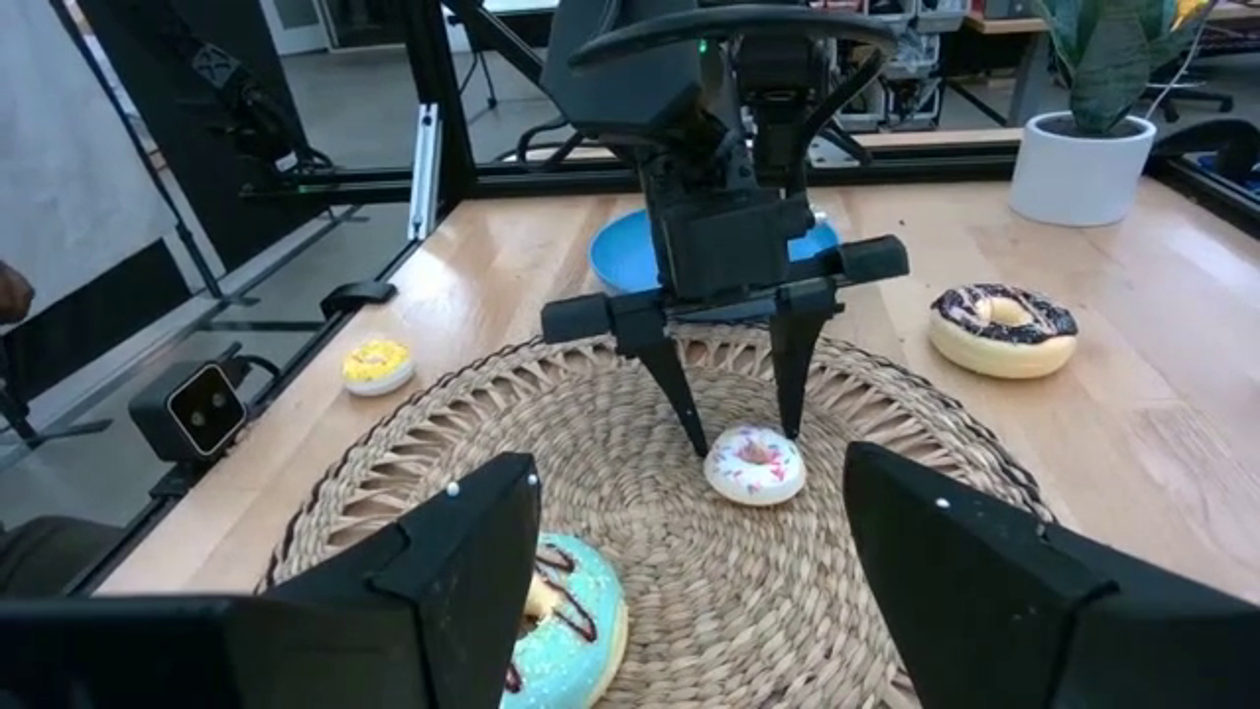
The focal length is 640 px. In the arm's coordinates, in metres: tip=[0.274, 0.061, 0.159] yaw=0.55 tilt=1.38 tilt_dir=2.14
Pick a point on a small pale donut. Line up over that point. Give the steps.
Small pale donut: at (755, 463)
Going straight down, the gripper lands: below the picture
Gap right in the picture ≈ 0.031 m
Gap up in the picture ≈ 0.151 m
Picture right, in the arm's axes = (cos(yaw), sin(yaw)) = (cos(0.55), sin(0.55)) = (0.853, 0.523)
Picture up, in the arm's axes = (-sin(yaw), cos(yaw)) = (-0.523, 0.853)
Move = gap right * picture right + gap up * picture up = 0.031 * (0.853, 0.523) + 0.151 * (-0.523, 0.853) = (-0.053, 0.145) m
Target = tip + move = (0.274, 0.061) + (-0.053, 0.145) = (0.221, 0.206) m
Length of the move = sqrt((-0.053)^2 + 0.145^2) = 0.154 m
Lined up before the move (within 0.02 m)? 0.154 >= 0.02, so no
